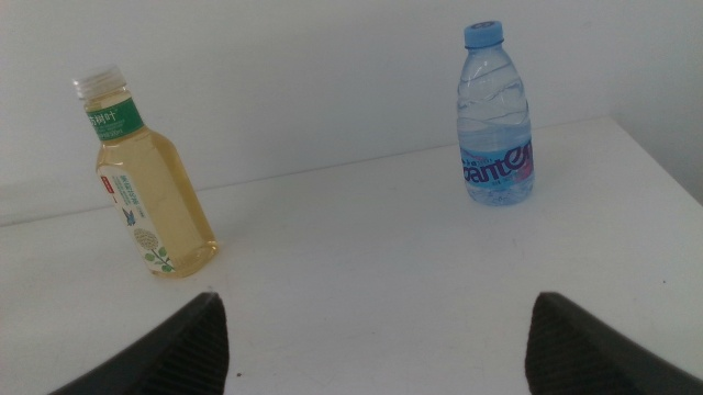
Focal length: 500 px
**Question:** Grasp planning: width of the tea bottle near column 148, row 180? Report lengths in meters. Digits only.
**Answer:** 0.070

